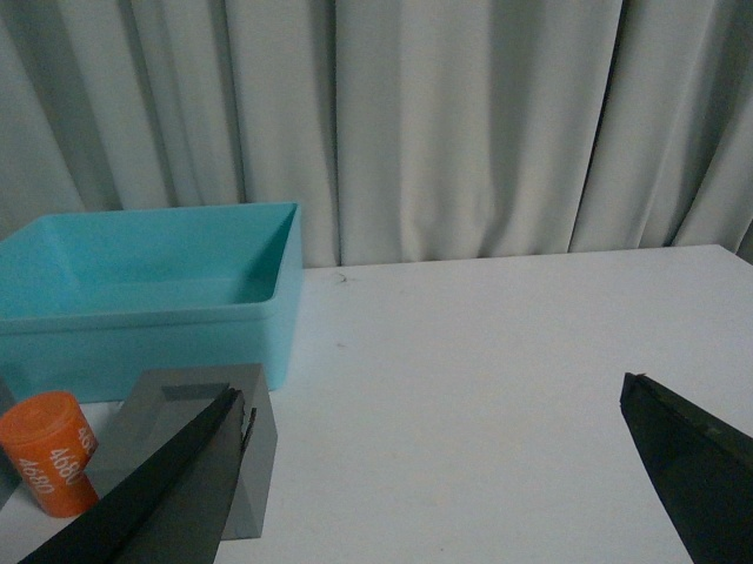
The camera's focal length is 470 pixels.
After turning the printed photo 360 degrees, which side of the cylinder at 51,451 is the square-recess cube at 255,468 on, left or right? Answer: right
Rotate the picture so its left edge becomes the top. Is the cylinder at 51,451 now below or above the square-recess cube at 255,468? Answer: above
